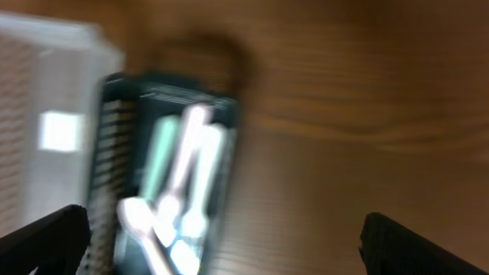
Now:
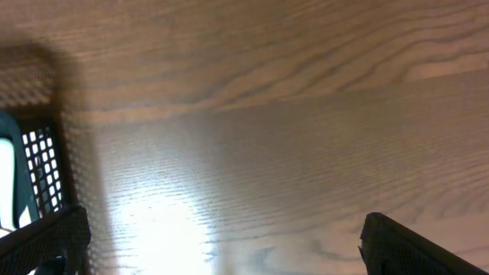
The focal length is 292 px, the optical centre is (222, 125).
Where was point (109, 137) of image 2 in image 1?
[267, 143]
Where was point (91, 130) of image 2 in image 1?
[252, 132]
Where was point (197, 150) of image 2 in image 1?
[346, 179]
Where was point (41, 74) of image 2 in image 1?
[224, 68]
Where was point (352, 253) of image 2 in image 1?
out of view
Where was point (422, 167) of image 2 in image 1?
out of view
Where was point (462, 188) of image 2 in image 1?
out of view
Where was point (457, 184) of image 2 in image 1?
out of view
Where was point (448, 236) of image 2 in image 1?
out of view
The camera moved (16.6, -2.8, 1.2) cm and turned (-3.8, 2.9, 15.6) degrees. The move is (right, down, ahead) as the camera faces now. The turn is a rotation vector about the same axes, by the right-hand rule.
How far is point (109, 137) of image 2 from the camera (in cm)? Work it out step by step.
Same point in image 1: (267, 143)
Lens distortion: small
Without the rotation = (267, 143) rotated by (3.8, -2.9, -15.6) degrees = (253, 113)
Disparity in x = 253 − 109 = 144 px
Pixels from centre = 253 − 222 = 31 px
Depth = (focal length × move right − pixels from centre × move ahead) / disparity = (292 × 16.6 − 31 × 1.2) / 144 = (4847.2 − 37.2) / 144 = 4810 / 144 = 33.4 cm
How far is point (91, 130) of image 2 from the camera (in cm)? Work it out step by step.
Same point in image 1: (252, 132)
Lens distortion: small
Without the rotation = (252, 132) rotated by (3.8, -2.9, -15.6) degrees = (235, 107)
Disparity in x = 235 − 91 = 144 px
Pixels from centre = 235 − 222 = 13 px
Depth = (focal length × move right − pixels from centre × move ahead) / disparity = (292 × 16.6 − 13 × 1.2) / 144 = (4847.2 − 15.6) / 144 = 4831.6 / 144 = 33.6 cm
